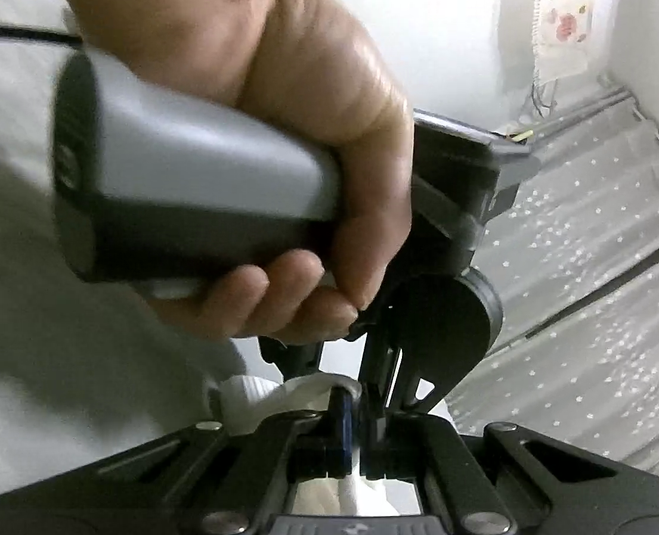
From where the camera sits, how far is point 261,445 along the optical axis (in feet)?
0.26

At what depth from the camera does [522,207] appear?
2.54m

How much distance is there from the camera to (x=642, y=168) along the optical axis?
2.36 metres

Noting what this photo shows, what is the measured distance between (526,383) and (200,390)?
7.785 feet

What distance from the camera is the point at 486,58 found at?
7.144ft

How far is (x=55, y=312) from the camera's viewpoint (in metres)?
0.10

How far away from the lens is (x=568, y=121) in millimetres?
2623

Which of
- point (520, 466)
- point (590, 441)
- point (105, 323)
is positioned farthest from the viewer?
point (590, 441)

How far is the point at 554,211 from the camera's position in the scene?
246.4 centimetres

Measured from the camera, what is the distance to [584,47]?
217.4 centimetres

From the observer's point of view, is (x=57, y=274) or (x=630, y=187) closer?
(x=57, y=274)

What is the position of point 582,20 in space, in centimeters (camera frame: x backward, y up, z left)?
(-196.5, 145.3, -142.2)

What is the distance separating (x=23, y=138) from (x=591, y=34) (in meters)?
3.04

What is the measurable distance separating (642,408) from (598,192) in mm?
1358

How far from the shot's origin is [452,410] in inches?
88.08

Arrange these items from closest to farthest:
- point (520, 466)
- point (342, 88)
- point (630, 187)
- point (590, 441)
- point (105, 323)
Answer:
1. point (520, 466)
2. point (342, 88)
3. point (105, 323)
4. point (590, 441)
5. point (630, 187)

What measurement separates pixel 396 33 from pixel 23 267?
2128mm

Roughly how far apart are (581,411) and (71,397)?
2.50 metres

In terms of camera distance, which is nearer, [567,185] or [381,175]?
[381,175]

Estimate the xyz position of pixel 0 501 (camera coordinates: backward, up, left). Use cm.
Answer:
(-4.8, -3.5, 5.2)

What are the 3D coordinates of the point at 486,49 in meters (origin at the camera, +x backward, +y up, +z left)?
(-2.123, 1.208, -0.843)

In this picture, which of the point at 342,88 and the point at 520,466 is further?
the point at 342,88

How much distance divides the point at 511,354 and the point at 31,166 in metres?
2.45
